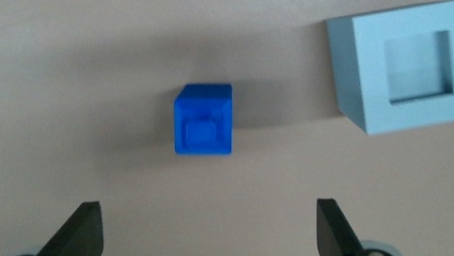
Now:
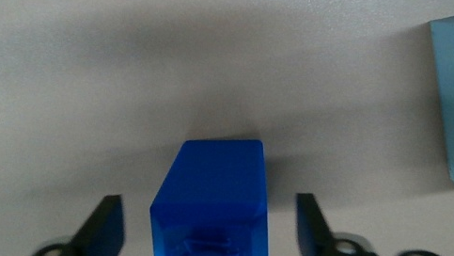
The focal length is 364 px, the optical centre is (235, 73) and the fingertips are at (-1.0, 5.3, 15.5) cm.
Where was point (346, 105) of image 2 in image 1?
[281, 65]
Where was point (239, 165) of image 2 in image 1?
[218, 90]
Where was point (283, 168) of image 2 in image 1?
[243, 100]
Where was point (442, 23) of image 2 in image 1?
[333, 20]
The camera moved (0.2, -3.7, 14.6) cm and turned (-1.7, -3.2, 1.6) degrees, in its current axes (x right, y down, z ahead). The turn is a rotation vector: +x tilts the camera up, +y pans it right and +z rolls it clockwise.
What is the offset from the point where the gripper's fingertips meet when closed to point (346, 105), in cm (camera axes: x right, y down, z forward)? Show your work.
Match in image 1: (281, 65)
Lens distortion: small
Corrected for the turn = (281, 65) rotated by (1.7, 3.2, -1.6) degrees = (301, 52)
Parallax in y = 52 - 105 = -53 px
Pixels from centre = 52 - 73 = -21 px
Depth = (focal length * move down - pixels from centre * move ahead) / parallax = (364 * (-3.7) - (-21) * 14.6) / (-53) = (-1346.8 - (-306.6)) / (-53) = -1040.2 / (-53) = 19.6 cm
Right of the camera = (x - centre x) * depth / focal length = (346 - 235) * 19.6 / 364 = 6.0 cm
Down from the camera = (y - centre y) * depth / focal length = (105 - 73) * 19.6 / 364 = 1.7 cm
From the fingertips = (right, down, depth) - fingertips = (6.0, 1.7, 19.6) - (-1.0, 5.3, 15.5) = (7.0, -3.6, 4.1) cm
Between the fingers? no
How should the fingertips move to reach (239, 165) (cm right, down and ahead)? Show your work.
Match in image 1: (218, 90)
Lens distortion: small
Corrected for the turn = (218, 90) rotated by (1.7, 3.2, -1.6) degrees = (239, 79)
Parallax in y = 79 - 165 = -86 px
Pixels from centre = 79 - 73 = 6 px
Depth = (focal length * move down - pixels from centre * move ahead) / parallax = (364 * (-3.7) - 6 * 14.6) / (-86) = (-1346.8 - 87.6) / (-86) = -1434.4 / (-86) = 16.7 cm
Right of the camera = (x - centre x) * depth / focal length = (239 - 235) * 16.7 / 364 = 0.2 cm
Down from the camera = (y - centre y) * depth / focal length = (165 - 73) * 16.7 / 364 = 4.2 cm
From the fingertips = (right, down, depth) - fingertips = (0.2, 4.2, 16.7) - (-1.0, 5.3, 15.5) = (1.2, -1.1, 1.2) cm
Between the fingers? maybe
